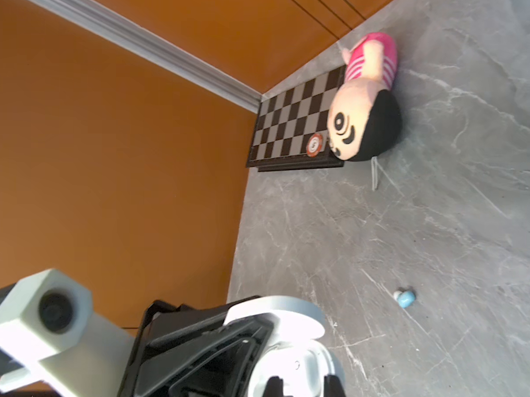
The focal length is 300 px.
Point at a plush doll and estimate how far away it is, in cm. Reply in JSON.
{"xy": [365, 121], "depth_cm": 37.1}
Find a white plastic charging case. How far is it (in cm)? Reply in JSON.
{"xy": [298, 359], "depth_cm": 15.5}
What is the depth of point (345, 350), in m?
0.430
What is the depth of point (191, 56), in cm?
76.8
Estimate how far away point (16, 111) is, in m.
0.588
